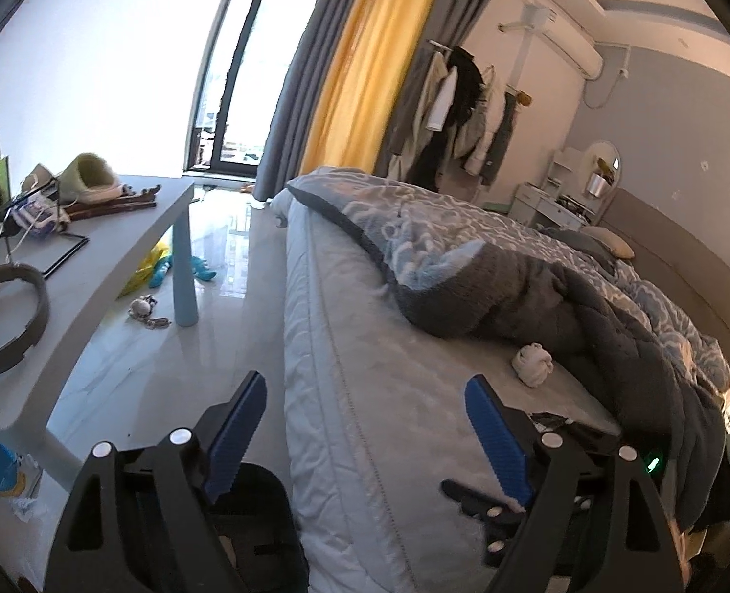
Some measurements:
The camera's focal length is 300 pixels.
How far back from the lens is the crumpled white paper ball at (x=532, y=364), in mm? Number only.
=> 402
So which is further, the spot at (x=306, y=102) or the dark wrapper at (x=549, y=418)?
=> spot at (x=306, y=102)
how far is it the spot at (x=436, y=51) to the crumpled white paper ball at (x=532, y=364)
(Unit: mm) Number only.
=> 1787
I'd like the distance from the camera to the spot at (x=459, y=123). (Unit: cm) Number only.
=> 161.8
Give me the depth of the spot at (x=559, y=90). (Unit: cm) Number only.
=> 172.5
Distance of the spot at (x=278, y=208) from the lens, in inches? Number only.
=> 49.8
